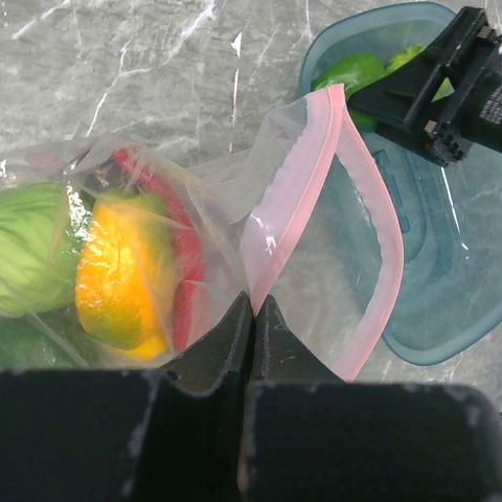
Would you say the red chili is less than 69 mm from the gripper's fingertips?
Answer: No
